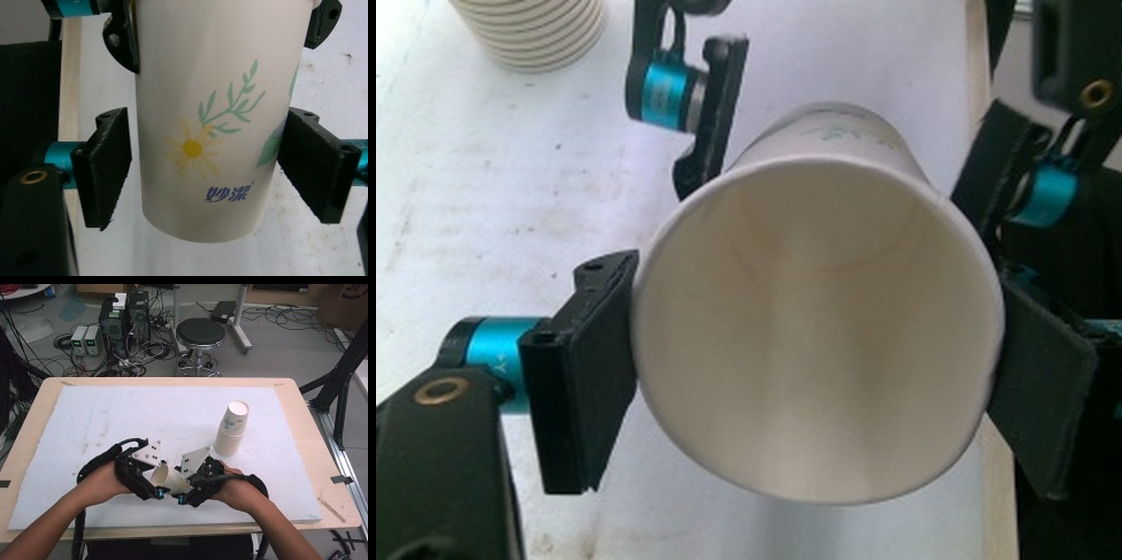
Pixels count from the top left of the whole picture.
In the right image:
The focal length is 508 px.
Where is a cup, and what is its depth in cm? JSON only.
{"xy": [819, 339], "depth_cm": 13.4}
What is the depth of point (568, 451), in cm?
7.5
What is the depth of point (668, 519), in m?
0.187
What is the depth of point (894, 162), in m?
0.080
